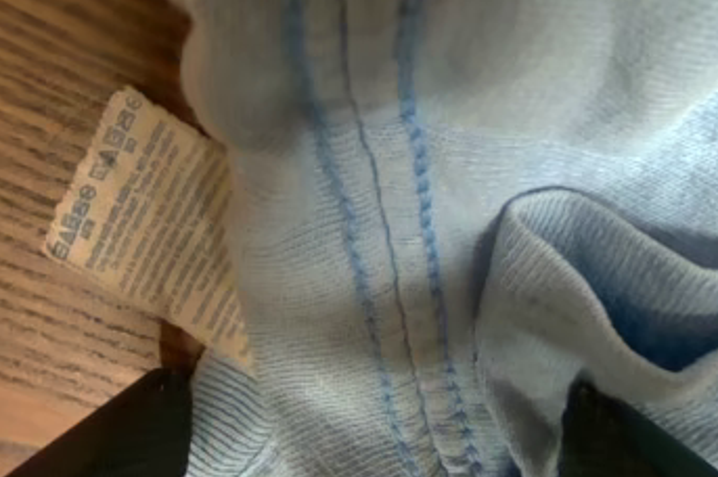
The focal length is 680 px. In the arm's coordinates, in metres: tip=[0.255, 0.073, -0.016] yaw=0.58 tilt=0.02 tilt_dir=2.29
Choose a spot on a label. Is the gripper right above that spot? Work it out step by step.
Label: pixel (137, 229)
Where the gripper would land: (376, 407)
Offset right in the picture ~ -0.030 m
Offset up in the picture ~ 0.028 m
Picture right, in the arm's axes = (cos(yaw), sin(yaw)) = (cos(0.58), sin(0.58)) = (0.836, 0.548)
Picture up, in the arm's axes = (-sin(yaw), cos(yaw)) = (-0.548, 0.836)
Move = offset right * picture right + offset up * picture up = -0.030 * (0.836, 0.548) + 0.028 * (-0.548, 0.836) = (-0.040, 0.007) m
New position = tip + move = (0.255, 0.073) + (-0.040, 0.007) = (0.215, 0.080) m
Distance to move = sqrt((-0.040)**2 + 0.007**2) = 0.041 m
Lined up (within 0.02 m)? 0.041 >= 0.02, so no
